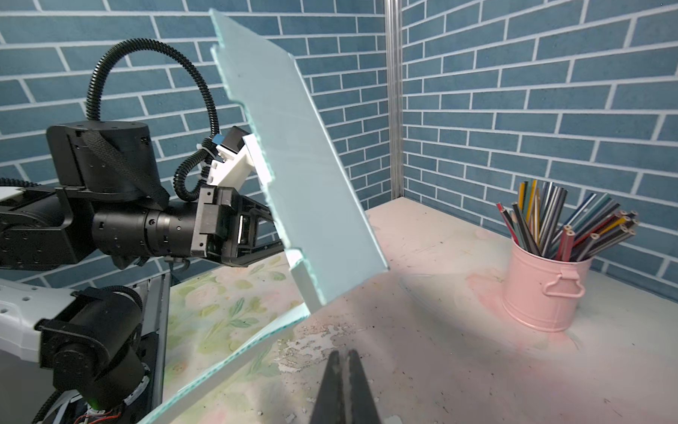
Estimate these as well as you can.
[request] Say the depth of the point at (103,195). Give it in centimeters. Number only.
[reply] 23.8
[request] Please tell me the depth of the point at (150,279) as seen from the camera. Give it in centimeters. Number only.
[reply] 62.2
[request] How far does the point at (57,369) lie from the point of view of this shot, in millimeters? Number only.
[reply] 281
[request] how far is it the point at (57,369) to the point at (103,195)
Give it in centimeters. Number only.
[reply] 20.6
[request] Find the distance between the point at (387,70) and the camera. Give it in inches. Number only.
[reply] 31.2
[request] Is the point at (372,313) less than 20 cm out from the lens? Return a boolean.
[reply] false
